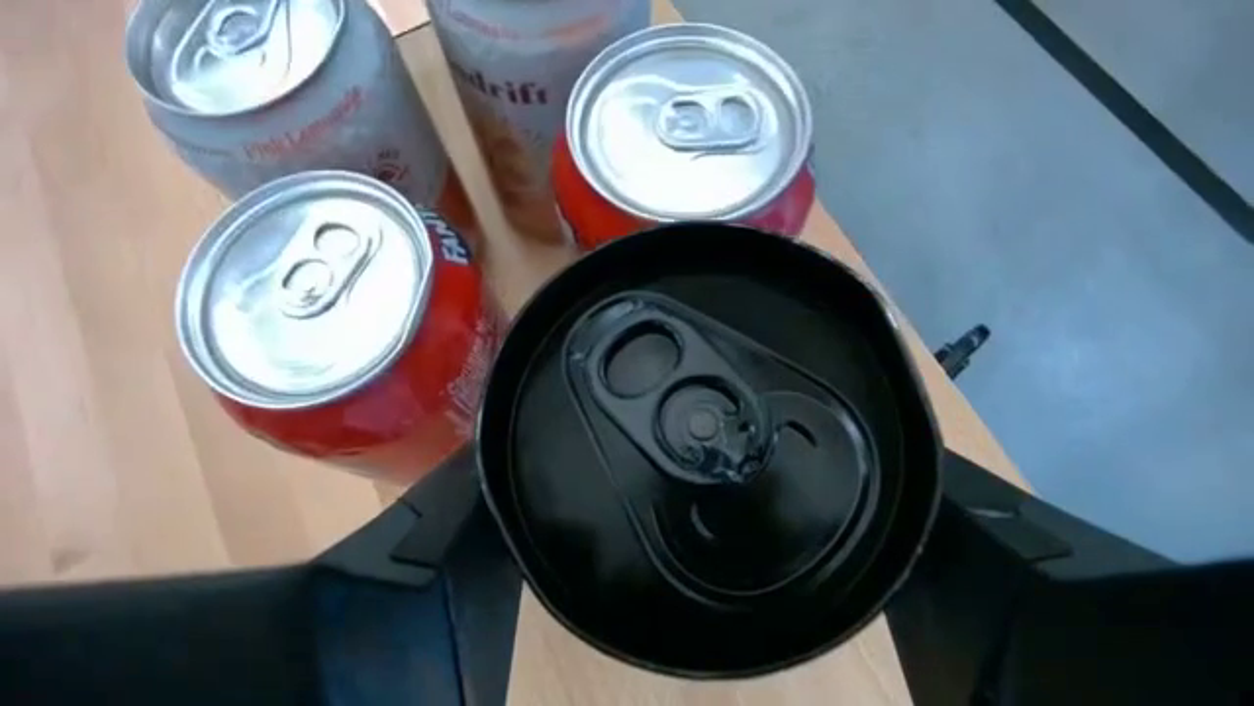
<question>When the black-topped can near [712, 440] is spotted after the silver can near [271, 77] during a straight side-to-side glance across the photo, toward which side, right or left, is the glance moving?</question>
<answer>right</answer>
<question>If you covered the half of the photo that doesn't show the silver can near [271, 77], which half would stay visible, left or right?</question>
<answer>left</answer>
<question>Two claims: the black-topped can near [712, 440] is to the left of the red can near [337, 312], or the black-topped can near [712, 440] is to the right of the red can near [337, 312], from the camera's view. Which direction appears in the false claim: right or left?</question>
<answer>left</answer>
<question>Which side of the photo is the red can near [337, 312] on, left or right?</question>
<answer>left</answer>
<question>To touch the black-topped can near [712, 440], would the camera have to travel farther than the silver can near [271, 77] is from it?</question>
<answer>no</answer>
